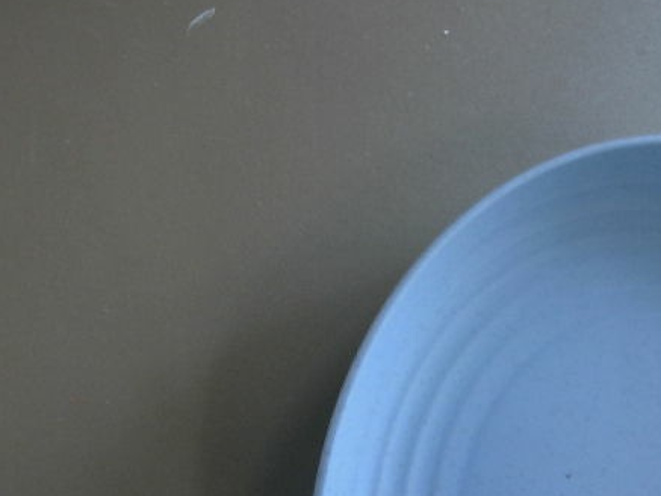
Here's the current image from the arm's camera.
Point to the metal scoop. No metal scoop in view, so I can't say.
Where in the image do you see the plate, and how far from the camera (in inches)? (608, 424), 8 in
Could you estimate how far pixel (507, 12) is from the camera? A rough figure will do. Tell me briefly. The depth at pixel (507, 12) is 9 in.
